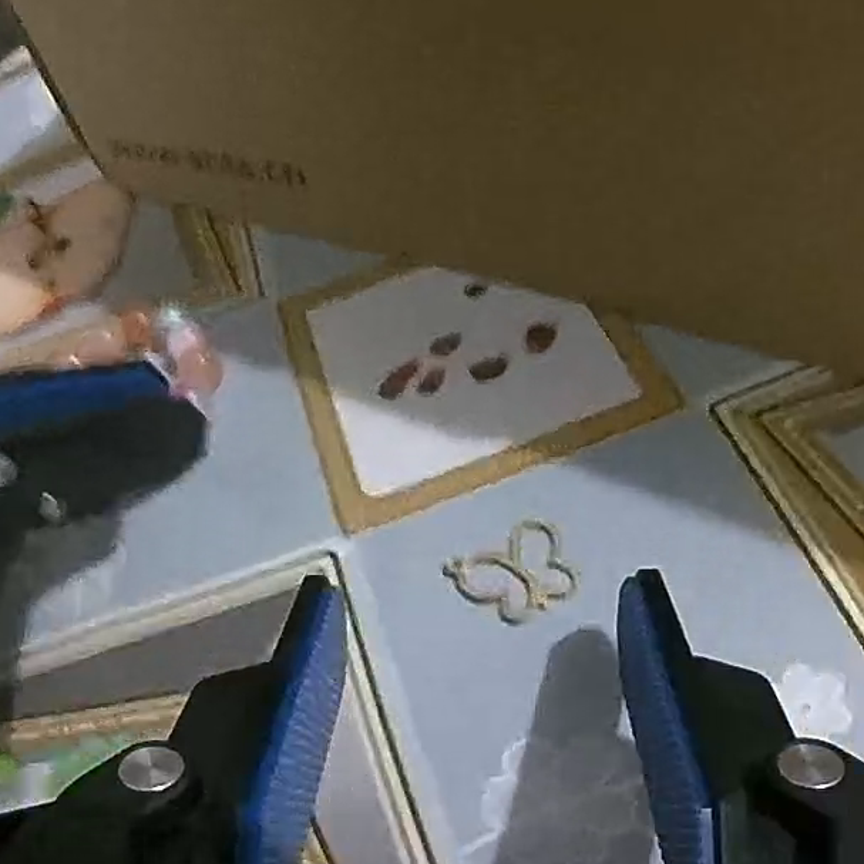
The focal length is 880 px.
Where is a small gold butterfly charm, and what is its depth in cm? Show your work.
Position in the image: (518, 572)
Edge pixels: (469, 601), (562, 551)
Size in the image = sqrt((562 - 469)**2 + (601 - 551)**2) = 106 px
True size ~ 1.8 cm
Depth = focal length * true size / size in the image = 880 * 1.8 / 106 = 14.9 cm
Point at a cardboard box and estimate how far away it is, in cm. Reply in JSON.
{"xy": [753, 53], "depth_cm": 11.1}
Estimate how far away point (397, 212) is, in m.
0.184
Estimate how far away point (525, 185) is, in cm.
15.8
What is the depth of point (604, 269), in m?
0.166
